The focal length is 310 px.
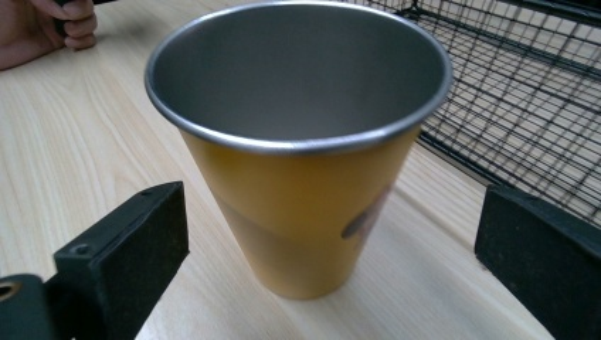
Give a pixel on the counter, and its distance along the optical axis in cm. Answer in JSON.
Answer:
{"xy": [64, 149], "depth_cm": 22.9}

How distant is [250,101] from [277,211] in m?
0.068

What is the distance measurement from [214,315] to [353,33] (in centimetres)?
14.1

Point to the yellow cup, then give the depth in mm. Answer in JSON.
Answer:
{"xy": [298, 163], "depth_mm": 66}

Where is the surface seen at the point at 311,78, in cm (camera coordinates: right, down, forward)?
(0.5, -4.1, 13.7)

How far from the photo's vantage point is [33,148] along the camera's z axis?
231 millimetres

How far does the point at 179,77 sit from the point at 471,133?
219 mm

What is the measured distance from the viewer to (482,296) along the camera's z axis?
0.153 m

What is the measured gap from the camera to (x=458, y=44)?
1.107 feet

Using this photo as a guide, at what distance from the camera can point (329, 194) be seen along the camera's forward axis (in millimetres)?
78

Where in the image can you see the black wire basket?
(518,91)

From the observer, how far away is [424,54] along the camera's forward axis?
95 mm

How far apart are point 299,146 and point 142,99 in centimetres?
25.9

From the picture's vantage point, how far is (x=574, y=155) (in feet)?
0.672

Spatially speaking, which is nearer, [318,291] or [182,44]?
[182,44]

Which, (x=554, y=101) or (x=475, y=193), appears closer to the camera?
(x=475, y=193)

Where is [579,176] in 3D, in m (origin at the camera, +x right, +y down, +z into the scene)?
(0.188, 0.004, 0.206)

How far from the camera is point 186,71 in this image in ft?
0.343

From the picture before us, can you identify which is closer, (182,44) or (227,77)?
(182,44)

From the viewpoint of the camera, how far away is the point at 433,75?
0.291 ft
